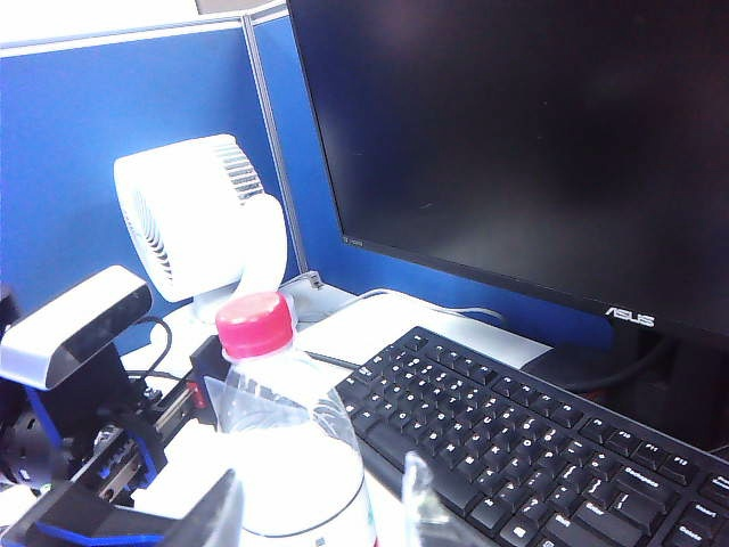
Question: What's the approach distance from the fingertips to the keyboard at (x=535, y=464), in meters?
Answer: 0.19m.

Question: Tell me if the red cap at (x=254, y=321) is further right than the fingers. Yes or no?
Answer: No.

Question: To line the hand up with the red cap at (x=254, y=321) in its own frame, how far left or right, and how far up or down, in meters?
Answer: Left by 0.05m, down by 0.06m.

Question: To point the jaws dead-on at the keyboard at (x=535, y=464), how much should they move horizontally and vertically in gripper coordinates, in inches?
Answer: Right by 5in, down by 9in.

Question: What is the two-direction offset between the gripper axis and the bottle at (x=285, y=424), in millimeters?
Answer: Left by 30mm, down by 92mm.

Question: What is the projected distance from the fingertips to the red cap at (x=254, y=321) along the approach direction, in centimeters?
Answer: 12cm.

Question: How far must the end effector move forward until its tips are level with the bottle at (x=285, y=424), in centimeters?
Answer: 9cm.

